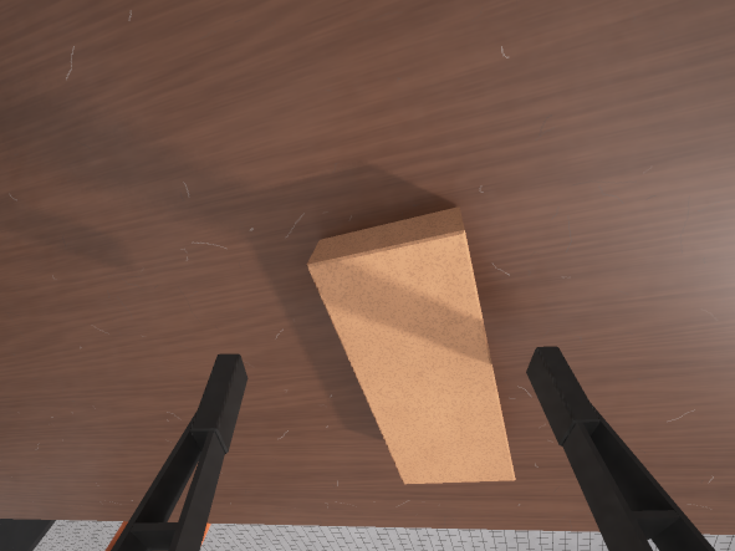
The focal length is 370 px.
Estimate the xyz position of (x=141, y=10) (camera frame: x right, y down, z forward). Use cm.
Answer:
(-6.7, -7.8, 10.7)

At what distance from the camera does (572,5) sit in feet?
0.311

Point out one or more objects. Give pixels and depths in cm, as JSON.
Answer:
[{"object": "box", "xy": [418, 345], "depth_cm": 13.5}]

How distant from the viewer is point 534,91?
10.6cm

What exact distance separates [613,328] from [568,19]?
0.108 meters

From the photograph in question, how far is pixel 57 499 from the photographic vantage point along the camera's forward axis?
0.298 m

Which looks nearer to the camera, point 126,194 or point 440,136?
point 440,136

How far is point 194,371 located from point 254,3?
0.539 ft

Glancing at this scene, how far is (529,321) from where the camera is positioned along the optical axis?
0.486 feet

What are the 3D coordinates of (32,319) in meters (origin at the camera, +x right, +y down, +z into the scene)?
(-0.170, 0.022, 0.186)

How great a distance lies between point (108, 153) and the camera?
0.434ft

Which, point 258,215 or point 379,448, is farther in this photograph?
point 379,448

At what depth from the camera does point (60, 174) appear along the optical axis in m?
0.139

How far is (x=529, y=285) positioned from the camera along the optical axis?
14.0cm

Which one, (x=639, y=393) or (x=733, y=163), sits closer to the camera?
(x=733, y=163)

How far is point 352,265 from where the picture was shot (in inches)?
4.76

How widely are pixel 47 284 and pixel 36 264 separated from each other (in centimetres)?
1.1

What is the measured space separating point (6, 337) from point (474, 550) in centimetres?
252.5
